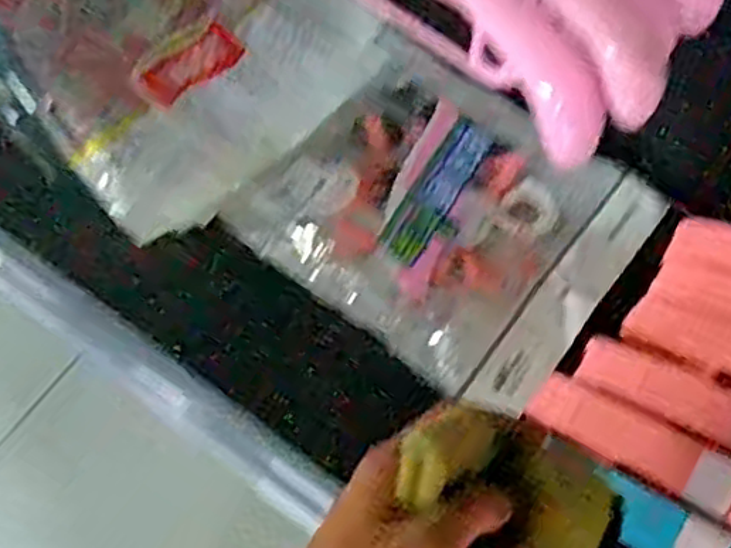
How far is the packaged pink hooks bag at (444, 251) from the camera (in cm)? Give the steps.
Opposite edges: (316, 129), (584, 330)
Actual size ≈ 30.3 cm
Size in pixels = sqrt((584 - 316)^2 + (330 - 129)^2) = 335 px
Focal length ≈ 850 px
Depth = focal length * actual size / size in pixels = 850 * 30.3 / 335 = 76.9 cm
